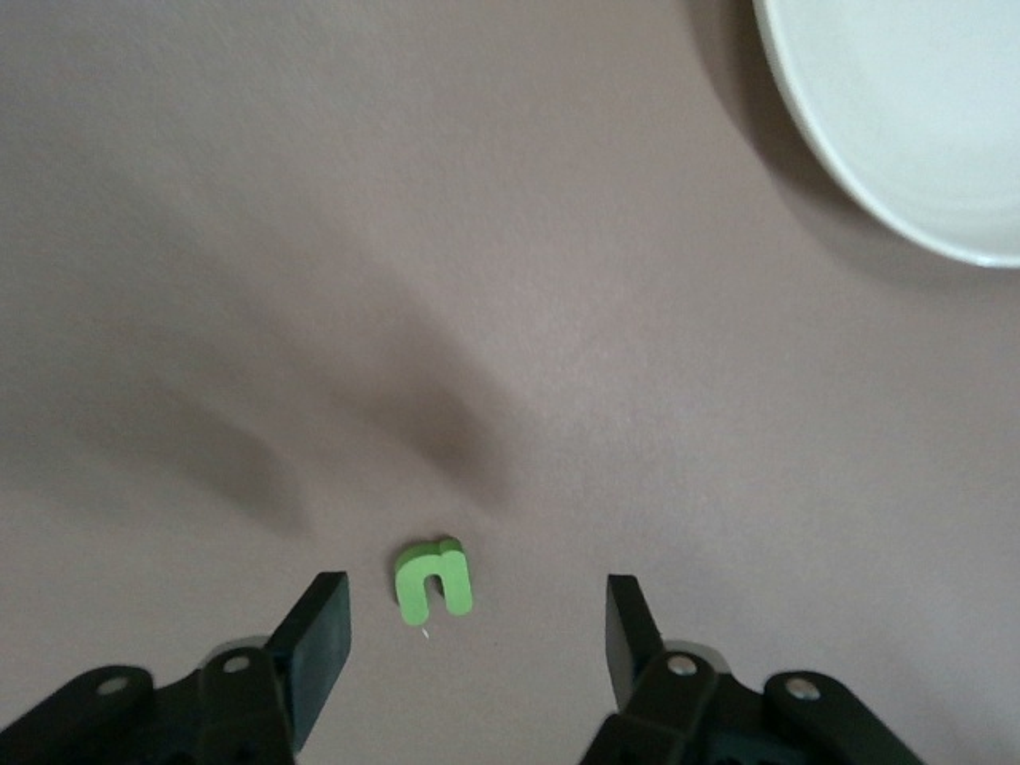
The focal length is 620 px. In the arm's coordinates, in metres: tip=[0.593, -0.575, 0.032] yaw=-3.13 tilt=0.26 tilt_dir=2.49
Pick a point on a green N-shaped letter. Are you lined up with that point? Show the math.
Green N-shaped letter: at (440, 558)
Spot straight below the gripper: (459, 558)
Offset right in the image ≈ -0.006 m
Offset up in the image ≈ 0.001 m
Image right, in the arm's axes = (cos(yaw), sin(yaw)) = (cos(-3.13), sin(-3.13)) = (-1.000, -0.012)
Image up, in the arm's axes = (-sin(yaw), cos(yaw)) = (0.012, -1.000)
Move = offset right × image right + offset up × image up = -0.006 × (-1.000, -0.012) + 0.001 × (0.012, -1.000) = (0.006, -0.001) m
New position = tip + move = (0.593, -0.575) + (0.006, -0.001) = (0.599, -0.576) m
Distance to move = √(0.006² + (-0.001)²) = 0.006 m
Lined up (within 0.02 m)? 0.006 < 0.02, so yes
